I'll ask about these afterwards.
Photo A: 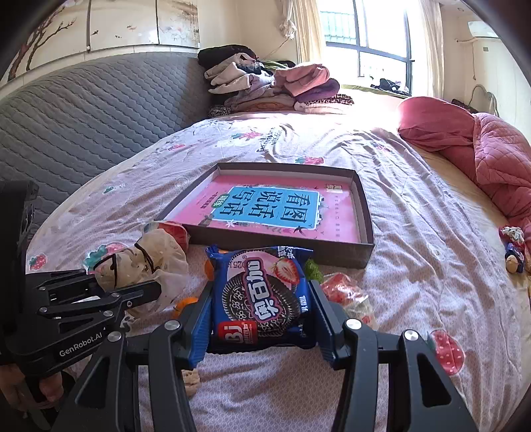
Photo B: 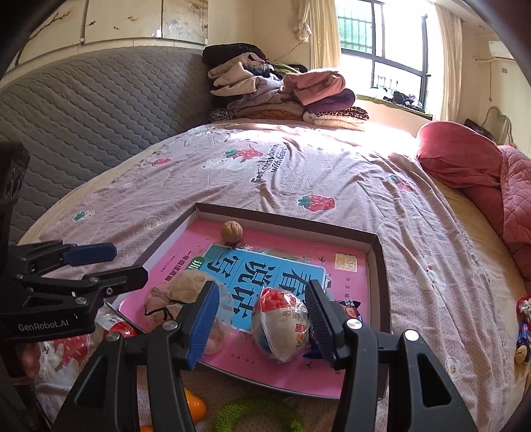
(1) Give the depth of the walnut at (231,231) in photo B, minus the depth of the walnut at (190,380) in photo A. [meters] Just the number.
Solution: 0.166
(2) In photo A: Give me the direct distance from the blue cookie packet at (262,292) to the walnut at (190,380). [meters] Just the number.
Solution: 0.108
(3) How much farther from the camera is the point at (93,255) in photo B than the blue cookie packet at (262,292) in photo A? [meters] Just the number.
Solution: 0.043
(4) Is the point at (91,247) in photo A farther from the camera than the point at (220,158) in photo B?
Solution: No.
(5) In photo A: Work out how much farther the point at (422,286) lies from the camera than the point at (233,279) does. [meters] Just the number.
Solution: 0.079
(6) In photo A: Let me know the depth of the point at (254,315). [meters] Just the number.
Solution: 0.095
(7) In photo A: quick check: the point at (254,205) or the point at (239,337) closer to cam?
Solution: point at (239,337)
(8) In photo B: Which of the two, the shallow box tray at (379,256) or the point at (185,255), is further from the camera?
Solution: point at (185,255)
